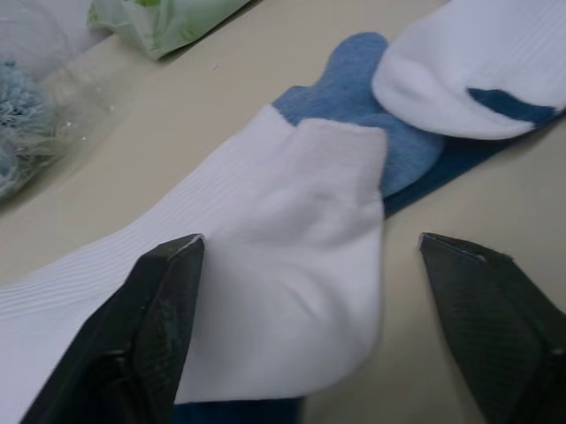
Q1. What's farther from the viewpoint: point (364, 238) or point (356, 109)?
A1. Point (356, 109).

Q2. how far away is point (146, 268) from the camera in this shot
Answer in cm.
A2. 7 cm.

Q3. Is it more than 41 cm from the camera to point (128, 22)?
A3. No.

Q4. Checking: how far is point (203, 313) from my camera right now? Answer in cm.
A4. 9 cm.

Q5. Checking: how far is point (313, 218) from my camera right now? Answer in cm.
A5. 10 cm.

